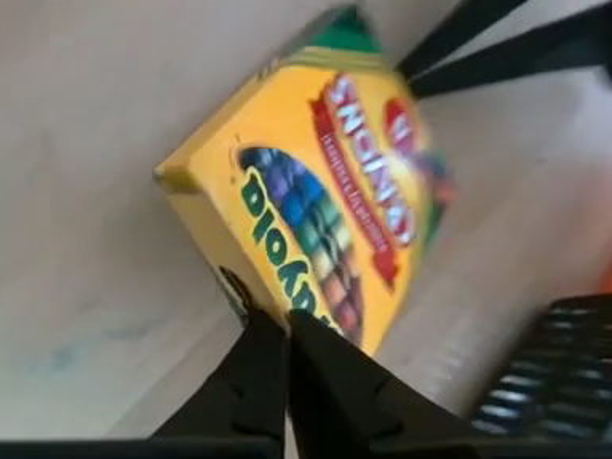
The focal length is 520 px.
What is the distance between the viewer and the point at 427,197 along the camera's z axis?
0.156 meters

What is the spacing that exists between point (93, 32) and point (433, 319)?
14.1cm

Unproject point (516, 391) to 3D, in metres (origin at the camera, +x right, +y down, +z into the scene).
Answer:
(0.068, 0.053, 0.178)

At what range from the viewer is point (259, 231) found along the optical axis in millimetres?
109

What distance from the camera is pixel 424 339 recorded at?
185 mm

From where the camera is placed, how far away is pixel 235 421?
6.1 centimetres

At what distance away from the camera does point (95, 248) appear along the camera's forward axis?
0.124 m

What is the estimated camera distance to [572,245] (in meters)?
0.229

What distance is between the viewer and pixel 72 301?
0.122 metres

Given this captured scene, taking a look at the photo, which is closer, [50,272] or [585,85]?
[50,272]

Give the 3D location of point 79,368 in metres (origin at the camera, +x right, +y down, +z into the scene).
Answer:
(-0.057, 0.035, 0.123)

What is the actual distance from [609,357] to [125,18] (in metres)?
0.167

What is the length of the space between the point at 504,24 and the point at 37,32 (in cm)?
16.4

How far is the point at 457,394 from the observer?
7.64 inches

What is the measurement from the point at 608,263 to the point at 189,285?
0.192 metres

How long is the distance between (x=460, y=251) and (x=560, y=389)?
53 millimetres

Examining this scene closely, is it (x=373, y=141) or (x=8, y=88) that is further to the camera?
(x=373, y=141)

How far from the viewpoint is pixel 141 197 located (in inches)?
5.15

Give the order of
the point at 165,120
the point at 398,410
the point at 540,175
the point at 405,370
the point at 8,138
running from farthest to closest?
the point at 540,175 → the point at 405,370 → the point at 165,120 → the point at 8,138 → the point at 398,410

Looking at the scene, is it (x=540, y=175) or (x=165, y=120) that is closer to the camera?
(x=165, y=120)

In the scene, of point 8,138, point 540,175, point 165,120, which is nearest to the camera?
point 8,138

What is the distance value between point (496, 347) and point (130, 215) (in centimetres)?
14.7

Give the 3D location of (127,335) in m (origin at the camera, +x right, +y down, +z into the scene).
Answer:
(-0.047, 0.027, 0.129)
